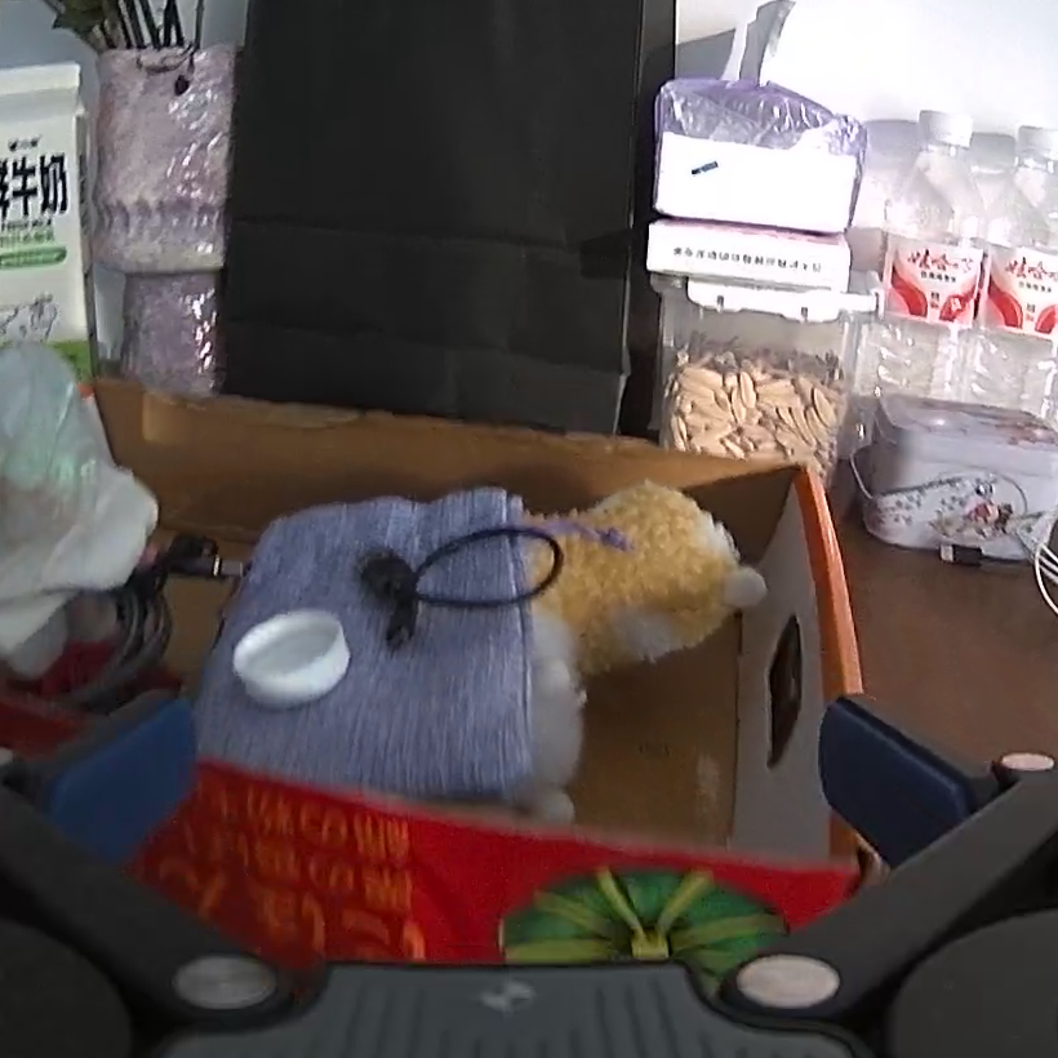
Given the blue-grey cloth located at (432, 716) and the black paper bag located at (447, 81), return the one closer to the camera.
The blue-grey cloth is the nearer one.
Quick one: is the round white plastic disc located at (289, 658) under 1.6 cm wide?
No.
Kindly provide the distance between the blue-grey cloth located at (432, 716) and the round white plastic disc located at (289, 658).
Roughly 4.5 cm in a straight line.
Guess how far the round white plastic disc located at (289, 658) is from the lens.
Roughly 24.0 cm from the viewpoint.
